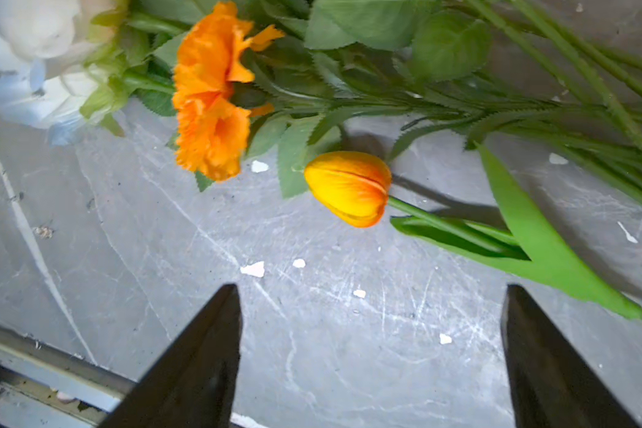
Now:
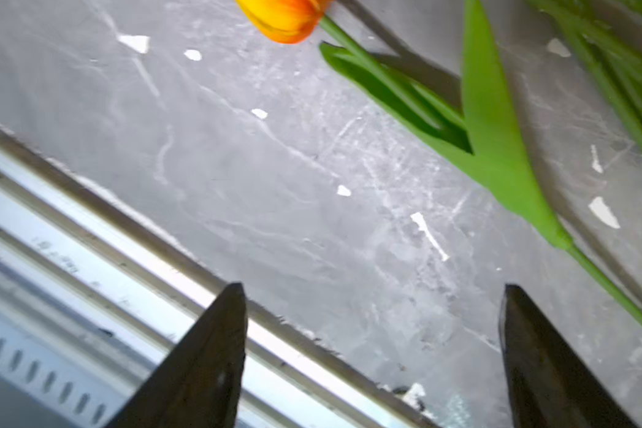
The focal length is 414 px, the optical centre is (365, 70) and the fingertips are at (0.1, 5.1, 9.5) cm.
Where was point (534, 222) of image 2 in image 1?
[606, 304]
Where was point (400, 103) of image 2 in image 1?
[463, 241]
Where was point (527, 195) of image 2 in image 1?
[589, 282]
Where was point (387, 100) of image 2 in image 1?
[453, 242]
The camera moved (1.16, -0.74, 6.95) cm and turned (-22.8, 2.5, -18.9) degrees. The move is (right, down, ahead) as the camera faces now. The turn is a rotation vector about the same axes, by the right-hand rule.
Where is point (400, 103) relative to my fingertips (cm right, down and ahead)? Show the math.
In image 1: (463, 241)
Lens distortion: small, but non-square pixels can throw off triangulation
Estimated depth ≈ 16.2 cm
Right of the camera = (x - centre x) × depth / focal length = (400 - 365) × 16.2 / 414 = 1.4 cm
Down from the camera = (y - centre y) × depth / focal length = (103 - 70) × 16.2 / 414 = 1.3 cm
Offset = (right, down, depth) - fingertips = (1.4, 1.3, 16.2) - (0.1, 5.1, 9.5) = (1.3, -3.8, 6.7) cm
Between the fingers? no
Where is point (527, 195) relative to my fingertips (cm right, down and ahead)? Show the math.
In image 1: (589, 282)
Lens distortion: small, but non-square pixels can throw off triangulation
Estimated depth ≈ 15.3 cm
Right of the camera ≈ 5.9 cm
Down from the camera ≈ 4.3 cm
Offset = (right, down, depth) - fingertips = (5.9, 4.3, 15.3) - (0.1, 5.1, 9.5) = (5.8, -0.8, 5.8) cm
Between the fingers? no
